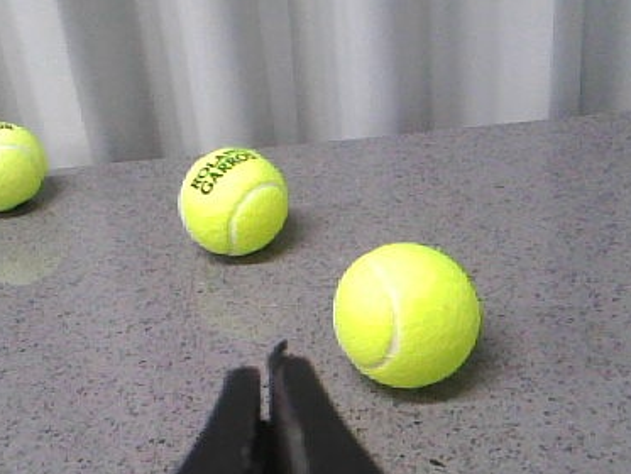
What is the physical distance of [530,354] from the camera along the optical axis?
41.6 cm

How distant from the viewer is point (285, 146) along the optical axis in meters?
0.68

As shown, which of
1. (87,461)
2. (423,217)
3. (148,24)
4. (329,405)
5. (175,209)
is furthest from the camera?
(148,24)

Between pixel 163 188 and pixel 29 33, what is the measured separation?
16.6 centimetres

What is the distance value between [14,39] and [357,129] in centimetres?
28.7

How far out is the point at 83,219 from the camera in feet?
1.94

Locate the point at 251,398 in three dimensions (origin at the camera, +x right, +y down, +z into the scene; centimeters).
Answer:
(-0.8, 1.9, 10.1)

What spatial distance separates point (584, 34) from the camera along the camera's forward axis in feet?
2.24

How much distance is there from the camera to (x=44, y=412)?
0.41m

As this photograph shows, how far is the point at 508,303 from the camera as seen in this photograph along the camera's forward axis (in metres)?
0.45

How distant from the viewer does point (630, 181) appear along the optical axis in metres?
0.57

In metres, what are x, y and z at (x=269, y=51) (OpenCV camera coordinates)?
(-0.037, -0.152, 0.675)

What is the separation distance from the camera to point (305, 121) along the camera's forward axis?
706mm

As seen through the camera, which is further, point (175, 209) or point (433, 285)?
point (175, 209)

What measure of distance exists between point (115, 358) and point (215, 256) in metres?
0.11

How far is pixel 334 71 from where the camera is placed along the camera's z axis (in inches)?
26.63

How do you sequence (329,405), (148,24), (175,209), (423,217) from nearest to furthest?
1. (329,405)
2. (423,217)
3. (175,209)
4. (148,24)

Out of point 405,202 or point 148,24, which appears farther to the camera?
point 148,24

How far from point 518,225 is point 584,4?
0.24 metres

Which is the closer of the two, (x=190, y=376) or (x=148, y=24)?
(x=190, y=376)

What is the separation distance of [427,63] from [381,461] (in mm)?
406

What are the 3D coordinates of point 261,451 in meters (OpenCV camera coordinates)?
(-0.006, 0.023, 0.091)

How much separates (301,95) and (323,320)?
0.29 m
